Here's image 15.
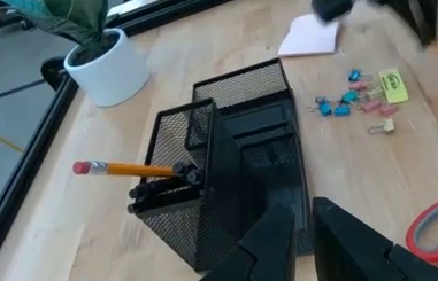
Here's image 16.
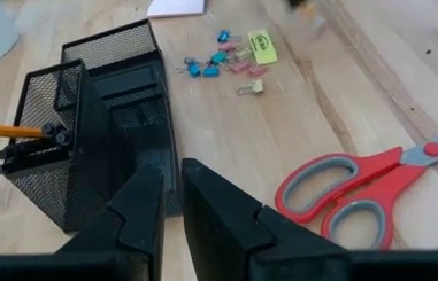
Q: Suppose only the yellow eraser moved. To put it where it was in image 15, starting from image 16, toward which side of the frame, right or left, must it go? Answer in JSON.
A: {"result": "right"}
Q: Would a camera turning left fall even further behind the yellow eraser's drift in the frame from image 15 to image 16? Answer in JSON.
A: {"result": "no"}
